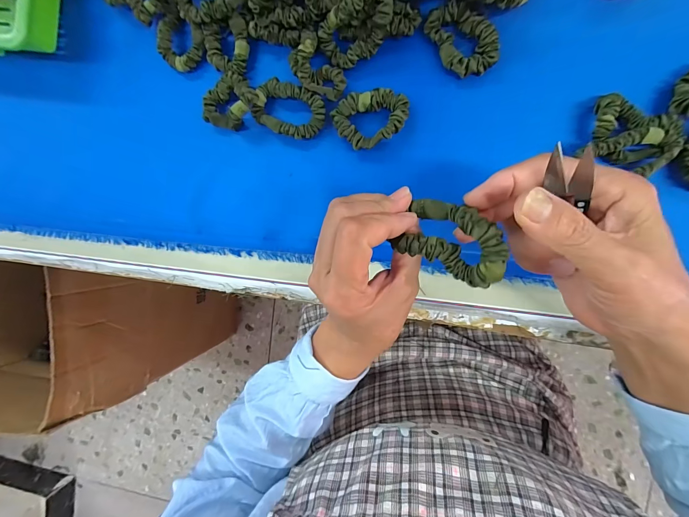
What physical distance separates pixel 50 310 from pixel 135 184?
287mm

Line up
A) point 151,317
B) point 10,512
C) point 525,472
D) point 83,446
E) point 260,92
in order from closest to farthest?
point 525,472 < point 260,92 < point 151,317 < point 10,512 < point 83,446

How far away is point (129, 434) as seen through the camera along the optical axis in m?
1.14

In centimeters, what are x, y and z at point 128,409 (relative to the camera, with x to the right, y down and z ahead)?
(-76.0, 52.9, 113.0)

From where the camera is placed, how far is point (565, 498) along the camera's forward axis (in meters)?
0.21

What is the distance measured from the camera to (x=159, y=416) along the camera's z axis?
1.12m

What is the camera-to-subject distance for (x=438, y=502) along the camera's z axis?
0.21m

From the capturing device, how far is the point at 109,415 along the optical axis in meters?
1.14

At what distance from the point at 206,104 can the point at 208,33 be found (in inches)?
2.66

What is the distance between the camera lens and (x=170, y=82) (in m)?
0.34

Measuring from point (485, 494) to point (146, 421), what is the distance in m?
1.26

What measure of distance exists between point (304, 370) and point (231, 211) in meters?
0.19

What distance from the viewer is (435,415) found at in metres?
0.34

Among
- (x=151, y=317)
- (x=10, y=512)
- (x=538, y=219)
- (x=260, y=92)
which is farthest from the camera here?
(x=10, y=512)

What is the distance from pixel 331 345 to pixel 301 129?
20.3 centimetres

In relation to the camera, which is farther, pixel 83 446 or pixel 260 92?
pixel 83 446

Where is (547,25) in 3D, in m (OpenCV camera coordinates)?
(0.179, -0.206, 0.284)

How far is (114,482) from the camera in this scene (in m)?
1.11

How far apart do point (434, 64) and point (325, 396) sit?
0.31 metres

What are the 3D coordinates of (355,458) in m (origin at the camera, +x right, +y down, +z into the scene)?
(0.008, 0.156, 0.252)

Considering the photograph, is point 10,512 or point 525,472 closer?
point 525,472

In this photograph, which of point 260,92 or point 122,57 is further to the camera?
point 122,57

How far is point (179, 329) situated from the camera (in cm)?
78.7
